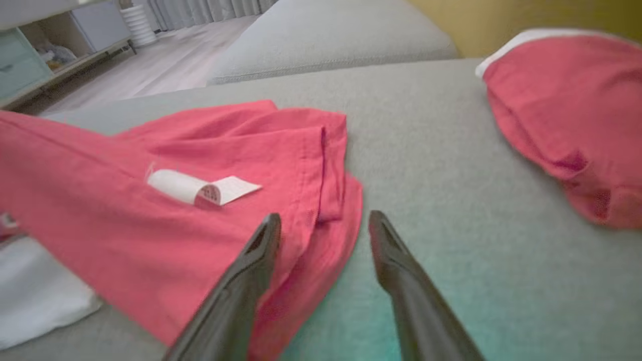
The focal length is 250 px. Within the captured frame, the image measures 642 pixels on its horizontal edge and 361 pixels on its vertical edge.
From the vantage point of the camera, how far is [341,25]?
54.3 cm

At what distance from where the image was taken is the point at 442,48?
1.532 feet

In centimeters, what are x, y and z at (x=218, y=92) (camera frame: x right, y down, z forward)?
(-13.1, -13.8, 31.3)

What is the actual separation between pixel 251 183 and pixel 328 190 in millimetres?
52

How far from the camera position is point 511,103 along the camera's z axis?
0.171 metres

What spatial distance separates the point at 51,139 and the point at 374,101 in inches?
9.78

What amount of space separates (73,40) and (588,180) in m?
3.074

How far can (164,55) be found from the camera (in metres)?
2.139

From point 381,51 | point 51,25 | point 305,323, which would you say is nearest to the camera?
point 305,323

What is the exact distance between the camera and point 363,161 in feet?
0.576

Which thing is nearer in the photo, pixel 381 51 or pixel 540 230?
pixel 540 230

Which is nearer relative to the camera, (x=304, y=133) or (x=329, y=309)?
(x=329, y=309)

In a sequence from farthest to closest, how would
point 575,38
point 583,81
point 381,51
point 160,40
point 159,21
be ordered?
point 159,21 > point 160,40 > point 381,51 > point 575,38 > point 583,81

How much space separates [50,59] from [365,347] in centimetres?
289.0

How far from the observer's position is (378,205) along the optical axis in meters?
0.149

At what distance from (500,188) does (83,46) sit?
9.878 feet

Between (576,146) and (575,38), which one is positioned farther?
(575,38)

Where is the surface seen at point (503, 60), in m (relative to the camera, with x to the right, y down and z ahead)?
(0.144, -0.112, 0.191)

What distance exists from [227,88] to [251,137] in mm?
186

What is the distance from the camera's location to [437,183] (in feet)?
0.508

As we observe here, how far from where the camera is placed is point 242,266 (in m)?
0.080

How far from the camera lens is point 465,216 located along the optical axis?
0.450 feet

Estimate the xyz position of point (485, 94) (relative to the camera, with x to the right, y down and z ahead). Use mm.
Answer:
(150, -98, 224)
